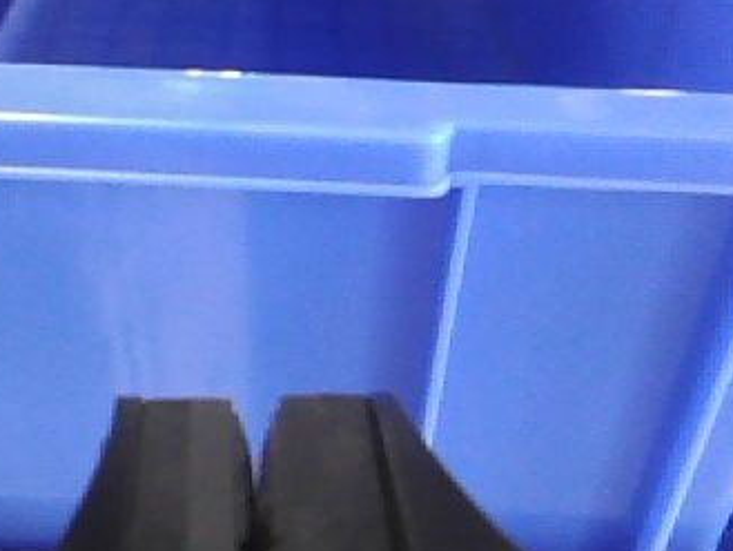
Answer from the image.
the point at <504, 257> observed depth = 252 mm
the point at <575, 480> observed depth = 303 mm
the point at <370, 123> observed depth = 222 mm
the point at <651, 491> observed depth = 306 mm
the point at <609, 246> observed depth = 252 mm
